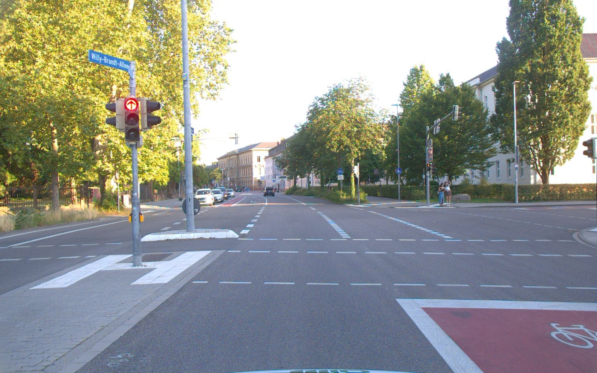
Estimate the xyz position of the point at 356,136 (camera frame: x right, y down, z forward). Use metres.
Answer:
(4.65, -3.86, 43.82)

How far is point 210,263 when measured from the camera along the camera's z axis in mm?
10026

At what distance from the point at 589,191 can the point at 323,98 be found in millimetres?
24836

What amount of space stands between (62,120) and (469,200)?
29.3 metres

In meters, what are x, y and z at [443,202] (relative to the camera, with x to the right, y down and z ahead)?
(10.33, 1.31, 37.07)

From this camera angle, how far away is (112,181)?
36996mm

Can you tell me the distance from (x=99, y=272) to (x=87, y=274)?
28cm

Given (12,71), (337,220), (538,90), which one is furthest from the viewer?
(538,90)

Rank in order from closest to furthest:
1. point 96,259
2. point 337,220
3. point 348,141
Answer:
point 96,259 → point 337,220 → point 348,141

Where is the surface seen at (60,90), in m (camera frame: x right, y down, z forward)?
(-11.92, -4.34, 24.68)

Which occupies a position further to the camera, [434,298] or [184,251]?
[184,251]

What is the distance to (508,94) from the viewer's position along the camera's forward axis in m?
41.8

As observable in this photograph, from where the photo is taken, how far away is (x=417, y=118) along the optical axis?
49.0 meters

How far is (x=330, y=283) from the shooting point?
8044 millimetres

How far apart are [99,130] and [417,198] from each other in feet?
89.4

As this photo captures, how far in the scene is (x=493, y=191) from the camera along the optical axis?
4292 cm

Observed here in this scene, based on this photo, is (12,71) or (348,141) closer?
(12,71)

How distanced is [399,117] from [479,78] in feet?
54.5

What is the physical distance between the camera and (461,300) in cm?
687

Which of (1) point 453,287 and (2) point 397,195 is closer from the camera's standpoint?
(1) point 453,287

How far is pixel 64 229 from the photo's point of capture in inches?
856

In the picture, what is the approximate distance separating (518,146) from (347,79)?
1553cm

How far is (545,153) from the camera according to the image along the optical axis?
42281mm
